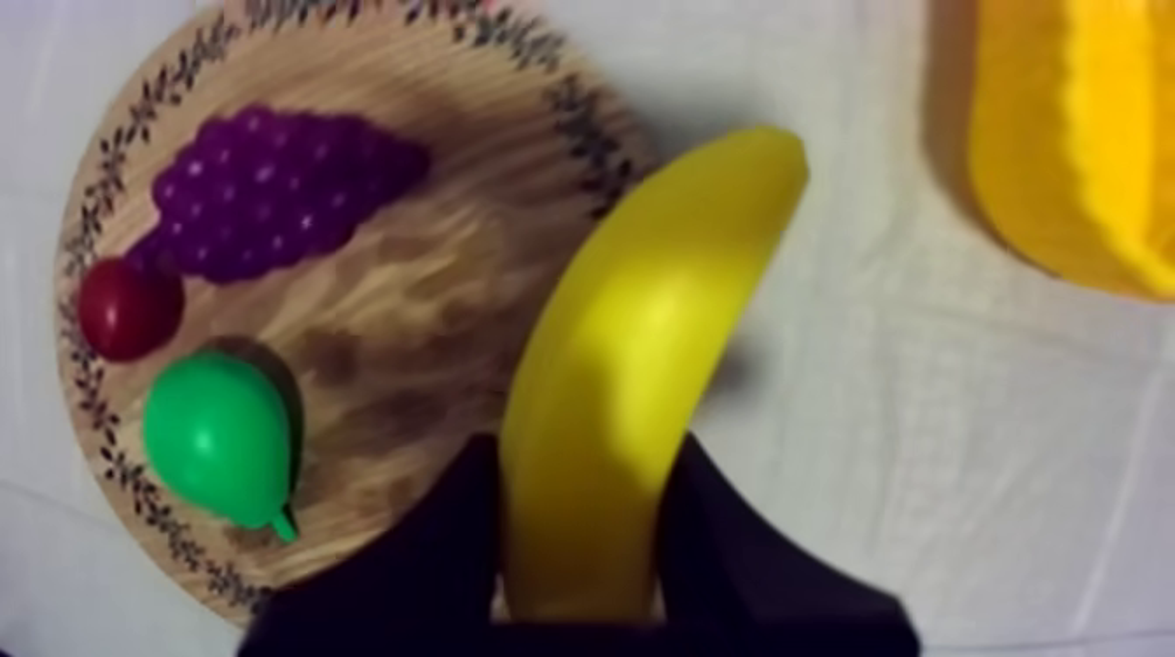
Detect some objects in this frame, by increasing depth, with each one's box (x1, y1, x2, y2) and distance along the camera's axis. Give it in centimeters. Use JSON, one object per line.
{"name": "yellow plastic container", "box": [970, 0, 1175, 301], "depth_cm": 16.4}
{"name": "purple toy grapes", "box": [128, 107, 432, 285], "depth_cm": 21.5}
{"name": "green toy fruit", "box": [143, 351, 297, 542], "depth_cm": 21.9}
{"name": "red toy cherry", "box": [79, 259, 184, 362], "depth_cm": 22.8}
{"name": "round wooden plate", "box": [56, 0, 654, 624], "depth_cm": 26.9}

